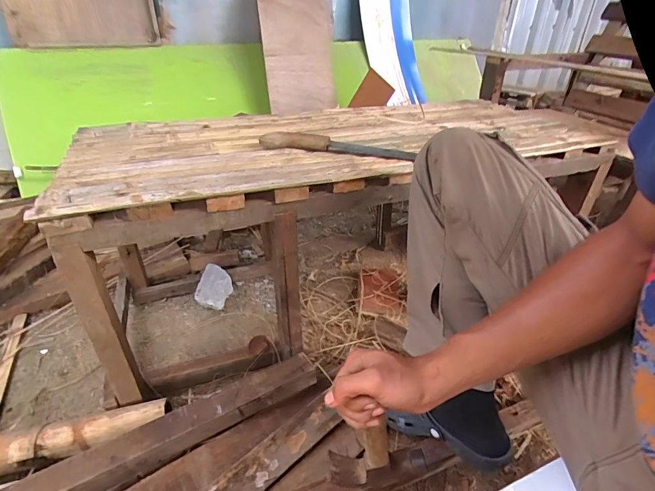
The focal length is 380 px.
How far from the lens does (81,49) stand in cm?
134.5

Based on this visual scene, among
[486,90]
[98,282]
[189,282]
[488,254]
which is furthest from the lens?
[486,90]

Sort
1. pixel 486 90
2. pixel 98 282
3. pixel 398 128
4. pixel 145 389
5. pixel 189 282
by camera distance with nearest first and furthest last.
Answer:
1. pixel 98 282
2. pixel 145 389
3. pixel 398 128
4. pixel 189 282
5. pixel 486 90

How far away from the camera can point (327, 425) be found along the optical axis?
664mm

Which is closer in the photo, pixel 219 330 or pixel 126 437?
pixel 126 437

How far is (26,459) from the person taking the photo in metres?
0.61

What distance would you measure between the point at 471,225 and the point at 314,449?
448 mm

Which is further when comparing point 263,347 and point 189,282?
point 189,282

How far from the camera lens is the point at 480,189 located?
0.47 metres

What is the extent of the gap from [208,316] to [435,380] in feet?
2.34

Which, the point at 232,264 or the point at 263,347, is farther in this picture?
the point at 232,264

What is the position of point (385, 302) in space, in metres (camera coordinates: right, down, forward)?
(0.154, 0.153, 1.012)

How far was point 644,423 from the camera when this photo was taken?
29.8 centimetres

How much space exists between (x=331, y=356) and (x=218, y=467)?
13.01 inches

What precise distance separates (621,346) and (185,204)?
1.841 ft

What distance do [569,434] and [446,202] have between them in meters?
0.29

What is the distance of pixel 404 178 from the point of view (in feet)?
2.20

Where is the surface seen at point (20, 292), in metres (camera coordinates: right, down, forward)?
(-0.768, 0.117, 0.950)

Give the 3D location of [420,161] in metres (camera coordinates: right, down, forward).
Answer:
(0.135, -0.121, 0.547)

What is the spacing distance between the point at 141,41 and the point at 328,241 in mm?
1045

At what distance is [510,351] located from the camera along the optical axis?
0.38 metres

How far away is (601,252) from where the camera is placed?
14.77 inches

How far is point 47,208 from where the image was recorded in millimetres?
495
